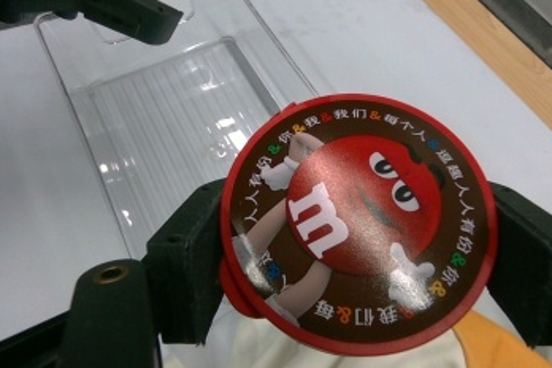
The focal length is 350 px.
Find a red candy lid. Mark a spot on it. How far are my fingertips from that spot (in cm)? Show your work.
Where the fingertips would meet: at (347, 197), depth ≈ 11.2 cm
Red candy lid: at (359, 229), depth ≈ 6.9 cm
Forward = object depth − fingertip depth = 6.9 − 11.2 = -4.3 cm
Right of the fingertips ≈ -0.1 cm
Down from the fingertips ≈ 0.4 cm
Distance = √(forward² + right² + down²) = √((-4.3)² + (-0.1)² + 0.4²) = 4.3 cm
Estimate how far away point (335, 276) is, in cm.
6.6
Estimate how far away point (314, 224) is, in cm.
6.9
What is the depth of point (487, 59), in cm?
41.9
